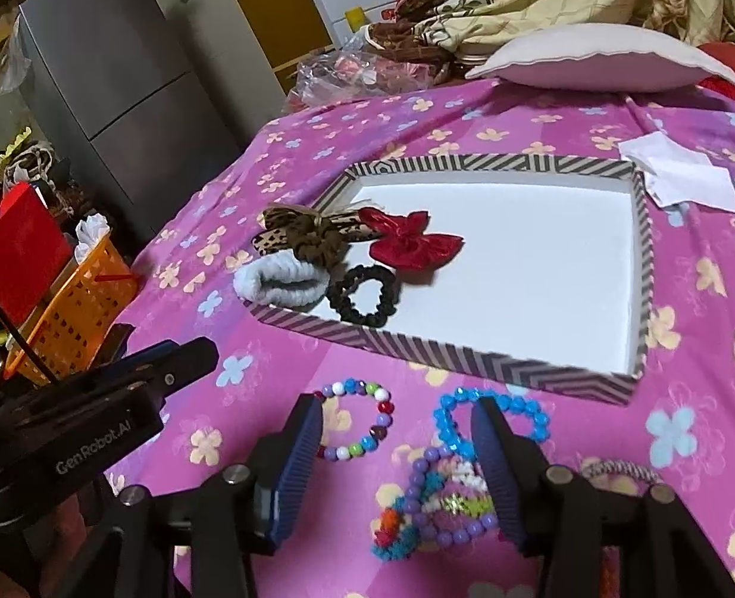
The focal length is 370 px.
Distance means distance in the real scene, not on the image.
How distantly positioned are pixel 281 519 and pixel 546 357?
197 millimetres

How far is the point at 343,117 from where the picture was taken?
748mm

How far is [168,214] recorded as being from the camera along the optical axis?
4.012 feet

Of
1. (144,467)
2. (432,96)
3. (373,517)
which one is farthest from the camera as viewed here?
(432,96)

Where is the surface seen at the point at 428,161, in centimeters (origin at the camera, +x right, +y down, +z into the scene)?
(6.6, -15.3, 38.2)

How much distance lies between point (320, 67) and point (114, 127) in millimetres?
771

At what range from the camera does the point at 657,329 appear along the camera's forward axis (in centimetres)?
18.7

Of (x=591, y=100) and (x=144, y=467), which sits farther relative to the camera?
(x=591, y=100)

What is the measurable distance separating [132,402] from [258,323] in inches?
10.07

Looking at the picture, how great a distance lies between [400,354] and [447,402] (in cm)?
5.1

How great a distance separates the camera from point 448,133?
495 mm

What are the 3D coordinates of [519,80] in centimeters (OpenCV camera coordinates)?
(22.6, -33.9, 45.2)

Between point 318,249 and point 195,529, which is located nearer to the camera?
point 195,529

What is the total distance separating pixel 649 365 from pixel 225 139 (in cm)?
163.4

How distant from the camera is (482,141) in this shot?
0.440 meters

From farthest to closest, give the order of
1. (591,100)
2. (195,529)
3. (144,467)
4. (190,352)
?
(591,100)
(144,467)
(190,352)
(195,529)

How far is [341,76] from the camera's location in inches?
35.17

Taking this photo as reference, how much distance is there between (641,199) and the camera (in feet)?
0.733

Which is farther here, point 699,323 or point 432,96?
point 432,96

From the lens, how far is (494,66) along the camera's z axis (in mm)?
417

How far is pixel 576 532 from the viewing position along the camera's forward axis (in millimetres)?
52

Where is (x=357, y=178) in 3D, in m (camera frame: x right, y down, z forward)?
(-0.014, -0.154, 0.449)

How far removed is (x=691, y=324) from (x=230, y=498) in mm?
275
